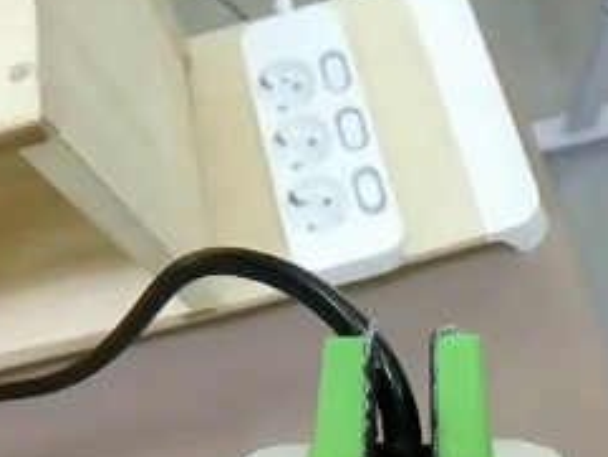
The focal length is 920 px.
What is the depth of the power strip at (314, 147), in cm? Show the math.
Real size ≈ 6.8 cm
Endpoints: (267, 159), (375, 132)
Apparent size = √((375 − 267)² + (159 − 132)²) = 111 px
Distance = focal length × real size / apparent size = 920 × 6.8 / 111 = 56.4 cm
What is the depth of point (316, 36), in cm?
58.7
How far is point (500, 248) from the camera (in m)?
0.617
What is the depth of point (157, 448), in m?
0.576
